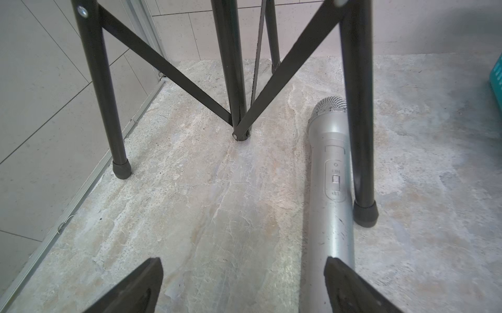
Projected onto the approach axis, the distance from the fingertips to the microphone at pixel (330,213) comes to 1.7 inches.
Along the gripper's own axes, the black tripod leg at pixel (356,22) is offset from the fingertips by 1.9 inches right, 4.1 inches up and 1.3 inches forward.
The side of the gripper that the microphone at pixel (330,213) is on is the right.
